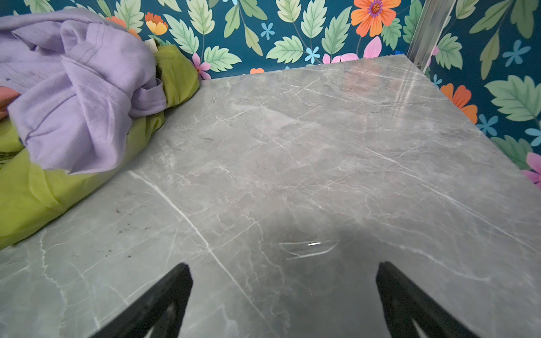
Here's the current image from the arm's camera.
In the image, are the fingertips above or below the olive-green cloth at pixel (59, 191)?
below

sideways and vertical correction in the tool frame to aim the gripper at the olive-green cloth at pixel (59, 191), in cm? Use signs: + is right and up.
-24.1, -3.2

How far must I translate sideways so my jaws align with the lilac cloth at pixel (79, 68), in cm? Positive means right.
-22.6

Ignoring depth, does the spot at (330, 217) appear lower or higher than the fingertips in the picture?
higher

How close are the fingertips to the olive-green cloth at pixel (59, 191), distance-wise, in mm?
268

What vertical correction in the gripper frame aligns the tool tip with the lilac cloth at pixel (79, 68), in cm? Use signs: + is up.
8.0

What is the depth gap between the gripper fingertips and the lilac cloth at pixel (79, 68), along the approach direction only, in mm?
175

